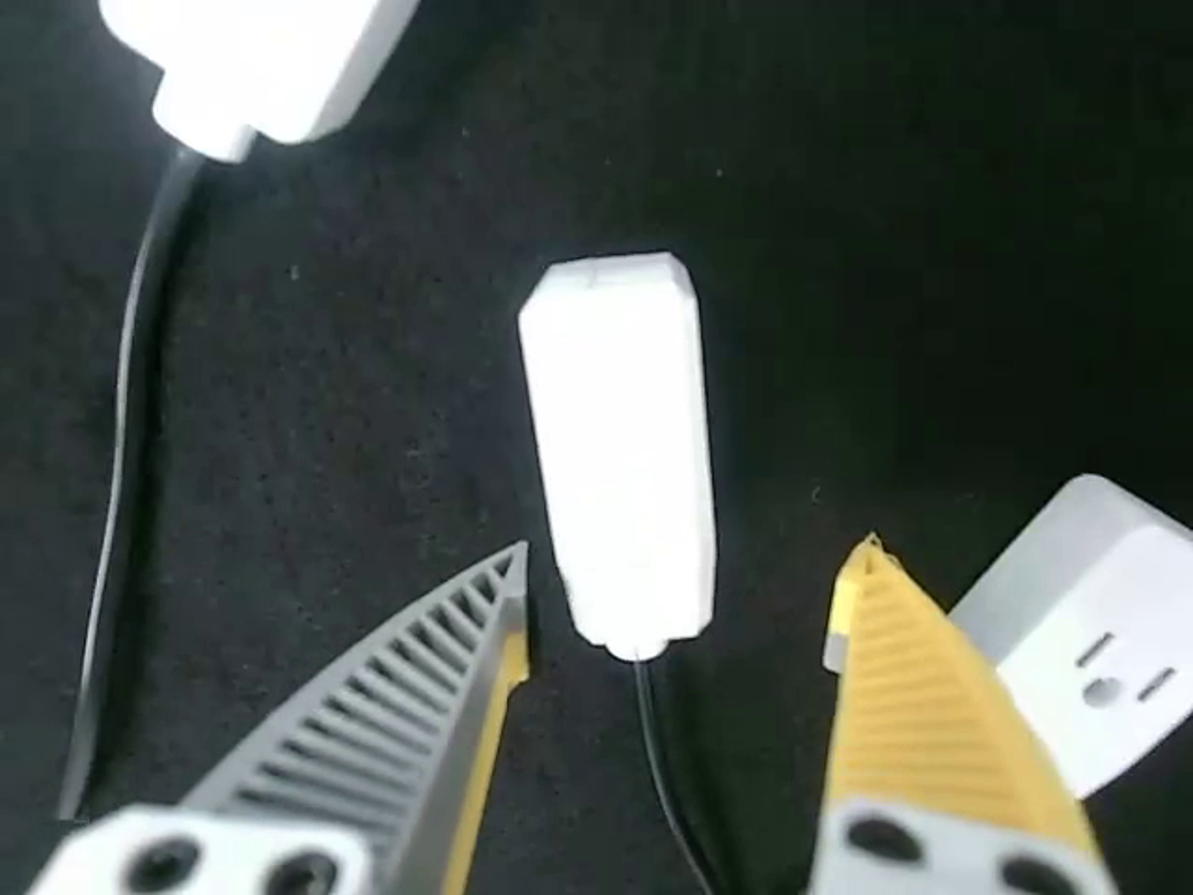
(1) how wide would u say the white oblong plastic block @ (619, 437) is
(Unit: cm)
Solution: Approximately 2.1 cm.
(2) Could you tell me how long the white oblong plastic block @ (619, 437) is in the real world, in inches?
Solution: Probably 2.1 in.
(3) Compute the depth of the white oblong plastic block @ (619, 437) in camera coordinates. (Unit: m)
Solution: 0.103 m or so.
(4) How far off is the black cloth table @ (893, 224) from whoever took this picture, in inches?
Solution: Around 4.8 in.
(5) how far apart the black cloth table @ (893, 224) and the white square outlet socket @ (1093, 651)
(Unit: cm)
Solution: Around 7.0 cm, point to point.
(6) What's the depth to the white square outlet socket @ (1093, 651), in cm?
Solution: Estimated at 12.7 cm.
